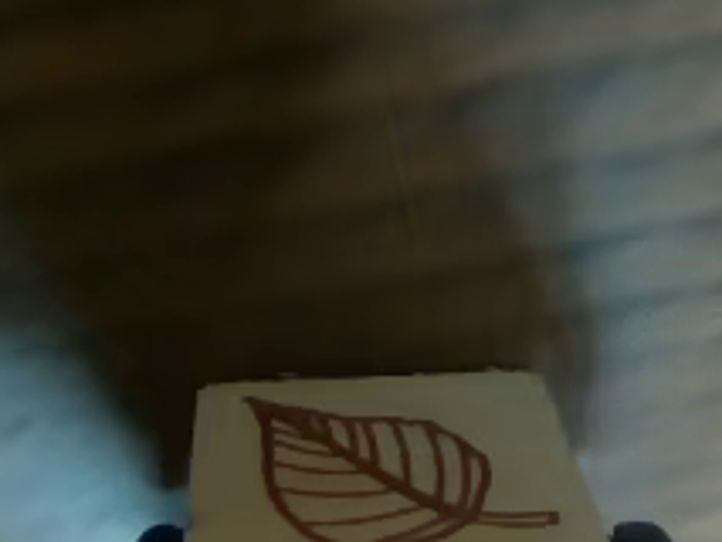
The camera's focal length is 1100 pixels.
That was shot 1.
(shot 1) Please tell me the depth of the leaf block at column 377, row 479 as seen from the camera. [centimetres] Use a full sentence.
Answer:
Seen from the camera, the leaf block at column 377, row 479 lies at a depth of 8.5 centimeters.
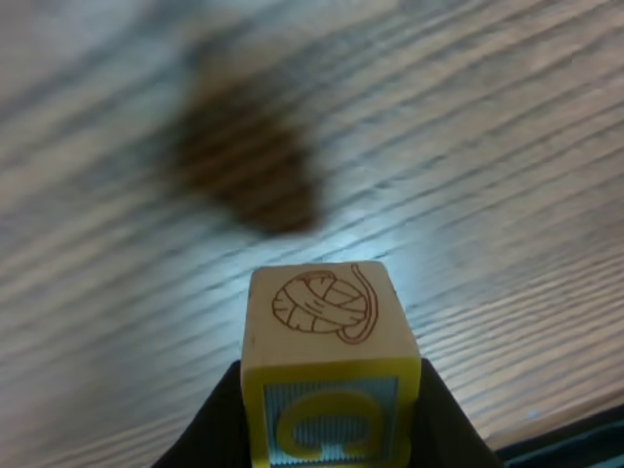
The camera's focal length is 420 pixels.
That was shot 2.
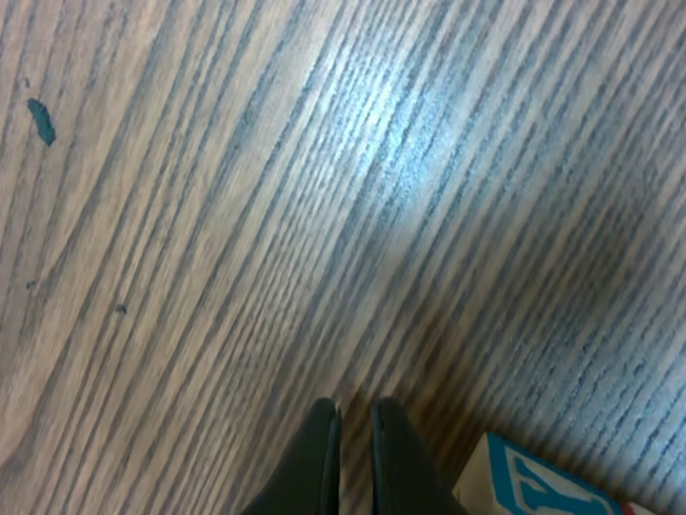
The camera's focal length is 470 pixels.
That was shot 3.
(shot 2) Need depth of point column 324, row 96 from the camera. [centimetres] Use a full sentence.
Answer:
The camera sees point column 324, row 96 at a depth of 11.2 centimeters.
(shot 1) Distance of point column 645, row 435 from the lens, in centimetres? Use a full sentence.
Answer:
The range from the camera to point column 645, row 435 is 10.8 centimeters.
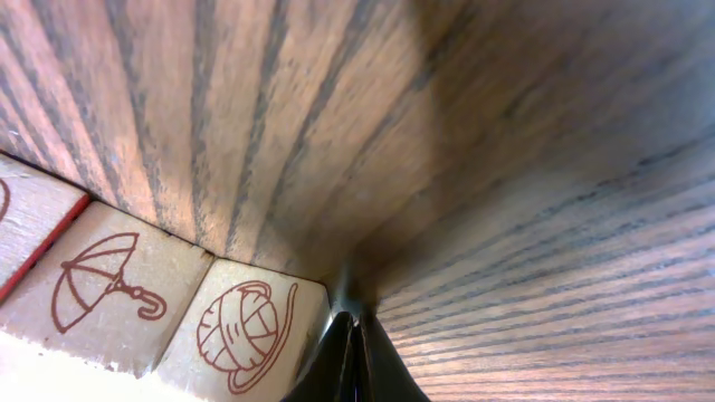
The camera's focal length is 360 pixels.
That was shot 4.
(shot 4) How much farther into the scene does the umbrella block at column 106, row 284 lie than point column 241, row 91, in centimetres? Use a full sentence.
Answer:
Relative to the camera, the umbrella block at column 106, row 284 is deeper than point column 241, row 91 by 3.2 centimeters.
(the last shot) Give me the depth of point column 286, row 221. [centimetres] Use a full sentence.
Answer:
The distance between the lens and point column 286, row 221 is 6.6 centimeters.
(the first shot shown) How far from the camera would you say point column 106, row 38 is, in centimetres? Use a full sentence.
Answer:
The estimated depth of point column 106, row 38 from the camera is 7.9 centimeters.
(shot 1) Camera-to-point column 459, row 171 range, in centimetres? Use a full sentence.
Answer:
From the lens, point column 459, row 171 is about 8.9 centimeters away.
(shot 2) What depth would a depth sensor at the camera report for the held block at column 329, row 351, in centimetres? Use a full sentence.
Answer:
The camera sees the held block at column 329, row 351 at a depth of 7.0 centimeters.
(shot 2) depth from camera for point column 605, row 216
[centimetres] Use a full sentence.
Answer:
The distance from the camera to point column 605, row 216 is 14.1 centimeters.
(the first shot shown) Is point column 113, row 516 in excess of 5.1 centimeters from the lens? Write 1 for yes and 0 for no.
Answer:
1
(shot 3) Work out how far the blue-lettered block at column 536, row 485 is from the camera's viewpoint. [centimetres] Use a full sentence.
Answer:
From where the picture was taken, the blue-lettered block at column 536, row 485 is about 8.4 centimeters away.
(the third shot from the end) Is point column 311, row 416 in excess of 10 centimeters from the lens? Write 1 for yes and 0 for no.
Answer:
0
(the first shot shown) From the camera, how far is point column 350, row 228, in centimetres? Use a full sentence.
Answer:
The depth at point column 350, row 228 is 9.1 centimeters.
